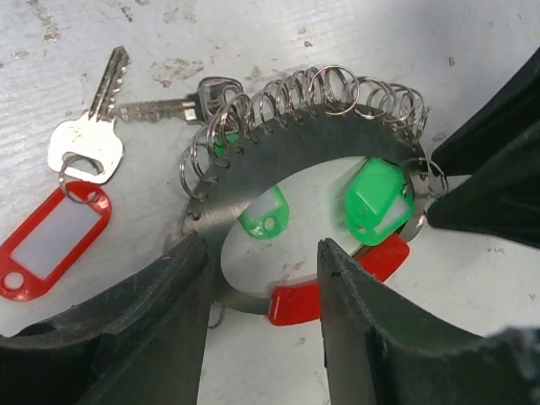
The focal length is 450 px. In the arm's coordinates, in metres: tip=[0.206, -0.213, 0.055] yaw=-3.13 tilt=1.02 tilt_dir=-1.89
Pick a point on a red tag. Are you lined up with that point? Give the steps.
Red tag: at (293, 297)
Going straight down, the gripper lands at: (213, 239)
Error right in the image ≈ 0.036 m
Error up in the image ≈ -0.026 m
Image right, in the arm's axes = (cos(yaw), sin(yaw)) = (cos(-3.13), sin(-3.13)) = (-1.000, -0.012)
Image up, in the arm's axes = (-sin(yaw), cos(yaw)) = (0.012, -1.000)
Move = error right × image right + error up × image up = 0.036 × (-1.000, -0.012) + (-0.026) × (0.012, -1.000) = (-0.036, 0.026) m
New position = tip + move = (0.206, -0.213) + (-0.036, 0.026) = (0.170, -0.187) m
Distance to move = √((-0.036)² + 0.026²) = 0.044 m
Lined up (within 0.02 m)? 0.044 ≥ 0.02, so no
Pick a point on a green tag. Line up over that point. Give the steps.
Green tag: at (265, 215)
Going straight down, the gripper lands at: (213, 239)
Error right in the image ≈ 0.022 m
Error up in the image ≈ 0.010 m
Image right, in the arm's axes = (cos(yaw), sin(yaw)) = (cos(-3.13), sin(-3.13)) = (-1.000, -0.012)
Image up, in the arm's axes = (-sin(yaw), cos(yaw)) = (0.012, -1.000)
Move = error right × image right + error up × image up = 0.022 × (-1.000, -0.012) + 0.010 × (0.012, -1.000) = (-0.022, -0.010) m
New position = tip + move = (0.206, -0.213) + (-0.022, -0.010) = (0.184, -0.223) m
Distance to move = √((-0.022)² + (-0.010)²) = 0.024 m
Lined up already (within 0.02 m)? 0.024 ≥ 0.02, so no
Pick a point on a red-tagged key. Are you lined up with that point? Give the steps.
Red-tagged key: at (55, 234)
Going straight down, the gripper lands at: (213, 239)
Error right in the image ≈ -0.060 m
Error up in the image ≈ 0.002 m
Image right, in the arm's axes = (cos(yaw), sin(yaw)) = (cos(-3.13), sin(-3.13)) = (-1.000, -0.012)
Image up, in the arm's axes = (-sin(yaw), cos(yaw)) = (0.012, -1.000)
Move = error right × image right + error up × image up = -0.060 × (-1.000, -0.012) + 0.002 × (0.012, -1.000) = (0.060, -0.001) m
New position = tip + move = (0.206, -0.213) + (0.060, -0.001) = (0.266, -0.214) m
Distance to move = √(0.060² + (-0.001)²) = 0.060 m
Lined up (within 0.02 m)? 0.060 ≥ 0.02, so no
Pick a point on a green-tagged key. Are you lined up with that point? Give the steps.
Green-tagged key: at (379, 204)
Going straight down, the gripper lands at: (213, 239)
Error right in the image ≈ 0.075 m
Error up in the image ≈ 0.015 m
Image right, in the arm's axes = (cos(yaw), sin(yaw)) = (cos(-3.13), sin(-3.13)) = (-1.000, -0.012)
Image up, in the arm's axes = (-sin(yaw), cos(yaw)) = (0.012, -1.000)
Move = error right × image right + error up × image up = 0.075 × (-1.000, -0.012) + 0.015 × (0.012, -1.000) = (-0.075, -0.016) m
New position = tip + move = (0.206, -0.213) + (-0.075, -0.016) = (0.131, -0.229) m
Distance to move = √((-0.075)² + (-0.016)²) = 0.077 m
Lined up (within 0.02 m)? 0.077 ≥ 0.02, so no
